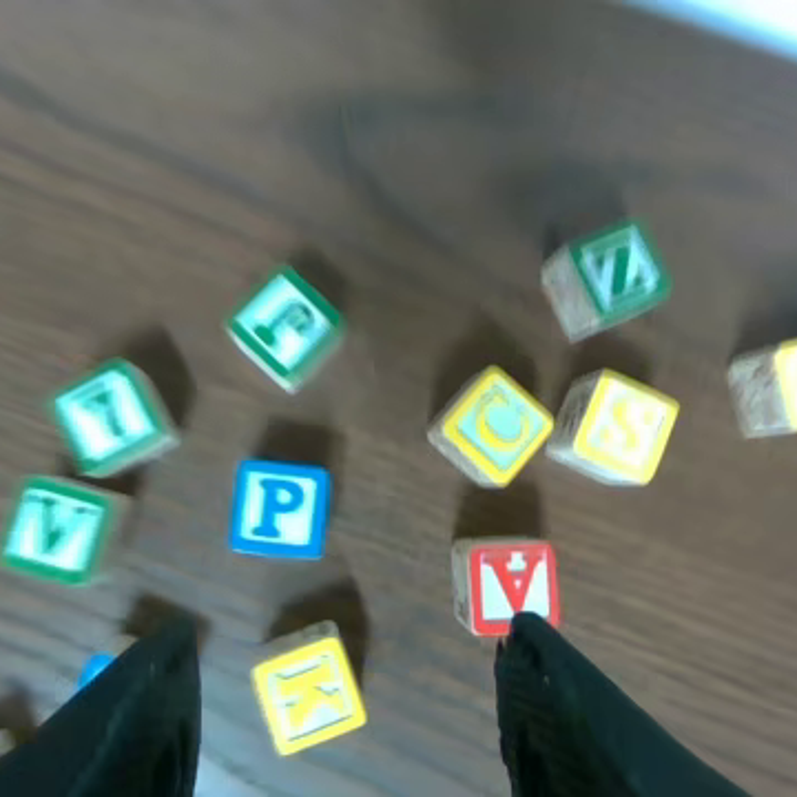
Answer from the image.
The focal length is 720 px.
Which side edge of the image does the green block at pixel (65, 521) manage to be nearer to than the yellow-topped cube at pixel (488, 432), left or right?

Left

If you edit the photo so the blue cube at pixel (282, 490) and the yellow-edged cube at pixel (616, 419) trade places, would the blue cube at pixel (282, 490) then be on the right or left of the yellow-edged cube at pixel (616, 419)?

Right

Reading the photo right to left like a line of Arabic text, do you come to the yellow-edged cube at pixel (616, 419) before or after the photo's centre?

Before

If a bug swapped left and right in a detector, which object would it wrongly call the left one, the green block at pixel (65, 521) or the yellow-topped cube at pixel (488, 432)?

The yellow-topped cube

